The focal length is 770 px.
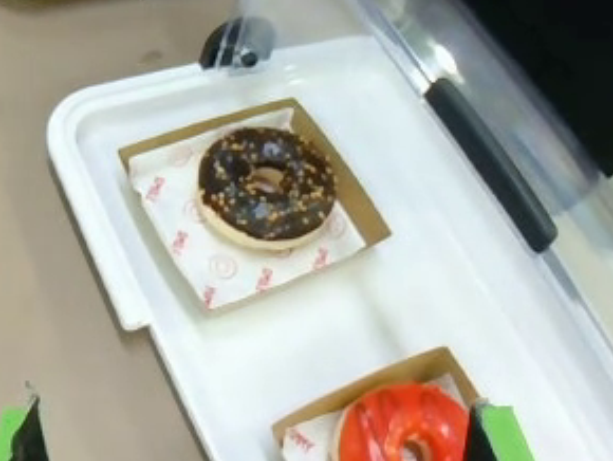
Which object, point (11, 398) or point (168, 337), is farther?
point (168, 337)

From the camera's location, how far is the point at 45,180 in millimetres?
495

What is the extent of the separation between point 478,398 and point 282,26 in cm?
29.8

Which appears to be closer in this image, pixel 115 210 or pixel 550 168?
pixel 550 168

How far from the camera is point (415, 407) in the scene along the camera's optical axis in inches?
17.34

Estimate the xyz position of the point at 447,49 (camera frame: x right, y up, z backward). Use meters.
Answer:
(0.078, 0.098, -0.406)

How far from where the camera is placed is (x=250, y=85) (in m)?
0.573

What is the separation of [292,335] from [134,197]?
0.454 feet

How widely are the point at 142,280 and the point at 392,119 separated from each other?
9.87 inches

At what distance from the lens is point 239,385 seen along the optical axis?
0.455 metres

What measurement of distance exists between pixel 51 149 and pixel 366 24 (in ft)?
0.733

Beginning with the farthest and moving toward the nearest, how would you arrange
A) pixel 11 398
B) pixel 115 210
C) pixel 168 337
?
1. pixel 115 210
2. pixel 168 337
3. pixel 11 398

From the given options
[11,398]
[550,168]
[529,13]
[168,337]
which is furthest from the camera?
[529,13]

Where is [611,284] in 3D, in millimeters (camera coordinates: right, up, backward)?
(147, -26, -347)

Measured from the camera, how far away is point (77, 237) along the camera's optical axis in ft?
1.581

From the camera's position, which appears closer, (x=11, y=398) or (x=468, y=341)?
(x=11, y=398)

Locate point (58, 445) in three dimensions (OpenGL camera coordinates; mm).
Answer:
(-140, -124, -409)

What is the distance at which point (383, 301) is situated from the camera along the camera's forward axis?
0.515 meters

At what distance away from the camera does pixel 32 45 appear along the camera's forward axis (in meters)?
0.553

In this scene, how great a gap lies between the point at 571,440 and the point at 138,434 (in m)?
0.292

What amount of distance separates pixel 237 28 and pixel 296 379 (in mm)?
242

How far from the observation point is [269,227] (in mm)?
489

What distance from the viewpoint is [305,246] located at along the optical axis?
0.516m
